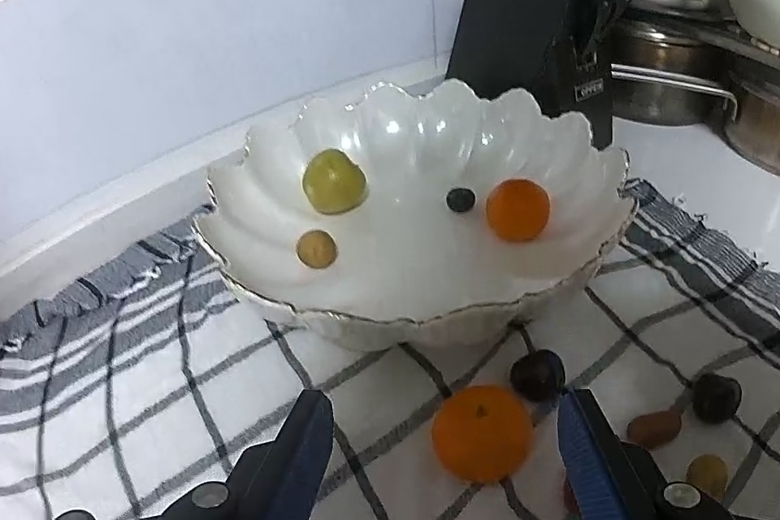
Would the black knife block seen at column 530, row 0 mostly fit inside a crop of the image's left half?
no
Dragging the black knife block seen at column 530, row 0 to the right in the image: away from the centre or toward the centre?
away from the centre
